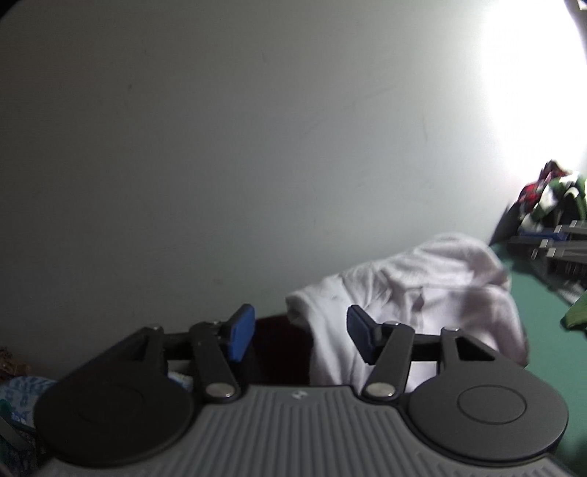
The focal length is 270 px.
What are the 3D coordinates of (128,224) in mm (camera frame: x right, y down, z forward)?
(-204, -25, 278)

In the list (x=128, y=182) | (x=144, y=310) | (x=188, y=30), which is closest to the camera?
(x=188, y=30)

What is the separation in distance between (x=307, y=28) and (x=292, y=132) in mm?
121

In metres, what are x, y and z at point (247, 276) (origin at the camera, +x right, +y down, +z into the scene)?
(-0.071, 0.040, 0.352)

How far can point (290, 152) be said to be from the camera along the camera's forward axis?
0.290 meters

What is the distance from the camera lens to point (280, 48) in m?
0.229

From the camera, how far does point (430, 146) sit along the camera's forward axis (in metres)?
0.326

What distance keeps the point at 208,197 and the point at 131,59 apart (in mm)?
183

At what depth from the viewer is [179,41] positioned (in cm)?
19.9

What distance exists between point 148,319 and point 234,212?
0.691ft

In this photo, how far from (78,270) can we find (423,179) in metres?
0.493

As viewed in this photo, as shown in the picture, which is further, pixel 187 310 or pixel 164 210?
pixel 187 310

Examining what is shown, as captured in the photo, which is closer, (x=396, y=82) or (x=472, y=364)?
(x=472, y=364)

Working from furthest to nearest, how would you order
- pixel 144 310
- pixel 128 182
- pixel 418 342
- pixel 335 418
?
pixel 144 310 → pixel 128 182 → pixel 418 342 → pixel 335 418

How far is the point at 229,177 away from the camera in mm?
287

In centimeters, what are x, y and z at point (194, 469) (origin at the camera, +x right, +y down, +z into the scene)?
(-2.0, 4.1, 3.5)

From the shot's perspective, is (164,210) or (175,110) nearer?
(175,110)

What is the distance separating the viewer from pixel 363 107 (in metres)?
0.282

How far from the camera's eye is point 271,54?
0.231 meters

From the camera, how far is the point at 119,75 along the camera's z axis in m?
0.196

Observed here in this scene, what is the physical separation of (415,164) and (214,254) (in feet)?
0.933

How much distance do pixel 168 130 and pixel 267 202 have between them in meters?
0.140

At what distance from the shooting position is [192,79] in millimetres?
224
